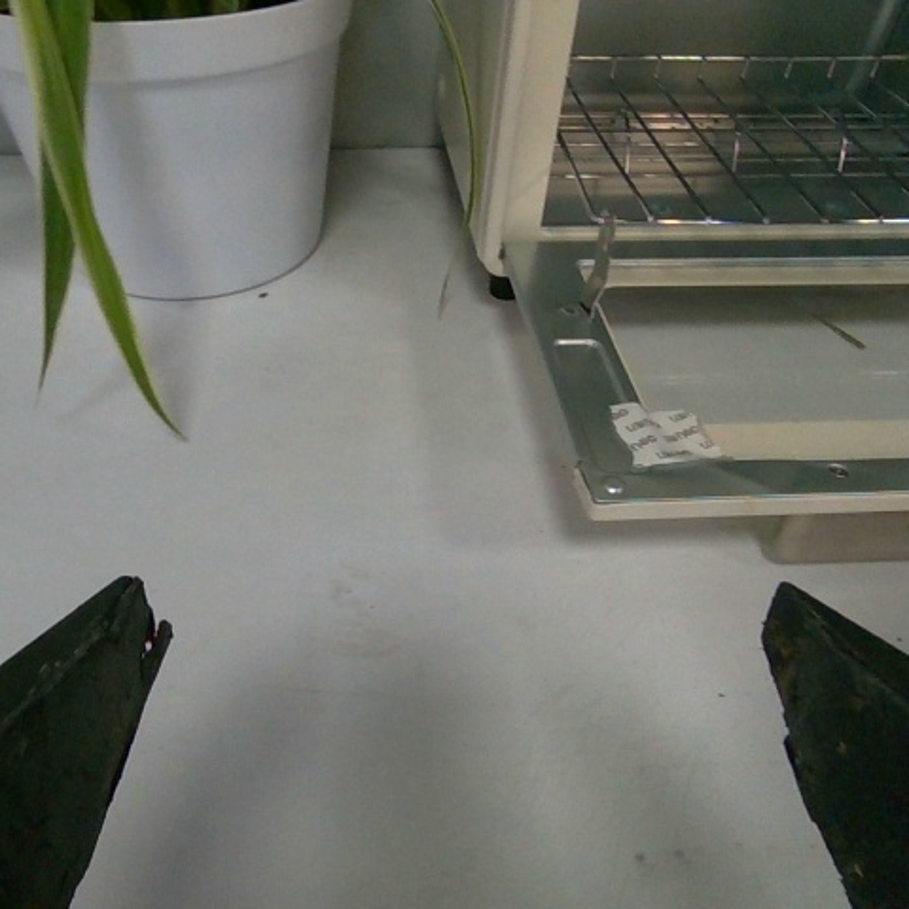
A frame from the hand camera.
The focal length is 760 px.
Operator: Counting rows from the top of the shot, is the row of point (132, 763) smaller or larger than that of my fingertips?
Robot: The row number is larger for point (132, 763).
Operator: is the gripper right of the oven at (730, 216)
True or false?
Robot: False
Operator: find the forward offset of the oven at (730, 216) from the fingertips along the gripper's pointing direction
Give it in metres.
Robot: The forward distance from the fingertips along the gripper's axis to the oven at (730, 216) is 0.258 m.
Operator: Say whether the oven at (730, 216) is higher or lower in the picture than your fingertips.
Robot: The oven at (730, 216) is higher in the picture.
